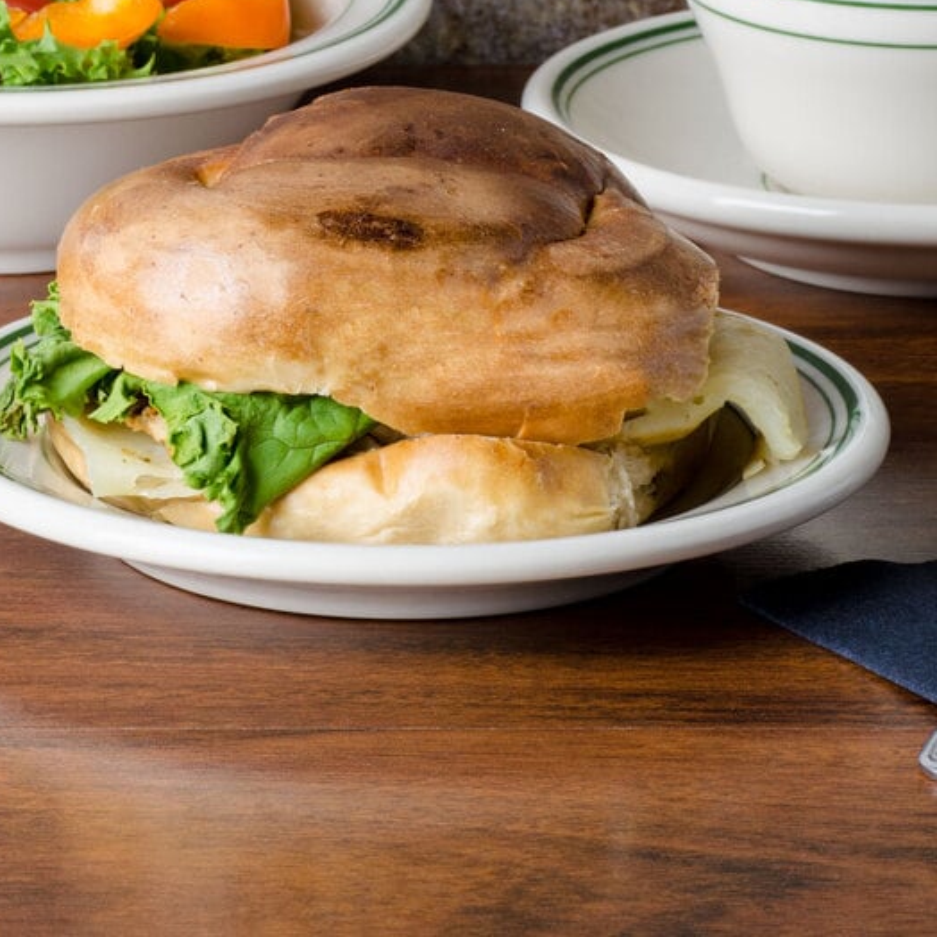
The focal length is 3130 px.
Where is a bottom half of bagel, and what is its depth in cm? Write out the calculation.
Pixel: (489, 467)
Opposite edges: (81, 483), (805, 435)
Size in pixels = √((805 - 81)² + (483 - 435)²) = 726 px
Actual size ≈ 12.7 cm
Depth = focal length × actual size / size in pixels = 3130 × 12.7 / 726 = 54.8 cm
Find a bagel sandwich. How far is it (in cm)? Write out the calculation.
Pixel: (390, 338)
Opposite edges: (33, 324), (791, 360)
Size in pixels = √((791 - 33)² + (360 - 324)²) = 759 px
Actual size ≈ 13.3 cm
Depth = focal length × actual size / size in pixels = 3130 × 13.3 / 759 = 54.8 cm
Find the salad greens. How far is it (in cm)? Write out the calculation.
Pixel: (192, 415)
Opposite edges: (13, 369), (324, 462)
Size in pixels = √((324 - 13)² + (462 - 369)²) = 325 px
Actual size ≈ 5.7 cm
Depth = focal length × actual size / size in pixels = 3130 × 5.7 / 325 = 54.9 cm
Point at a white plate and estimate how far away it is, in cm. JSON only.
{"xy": [381, 569], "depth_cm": 51.1}
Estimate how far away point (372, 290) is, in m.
0.54
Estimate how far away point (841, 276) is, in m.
0.73
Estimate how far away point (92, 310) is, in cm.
56.1
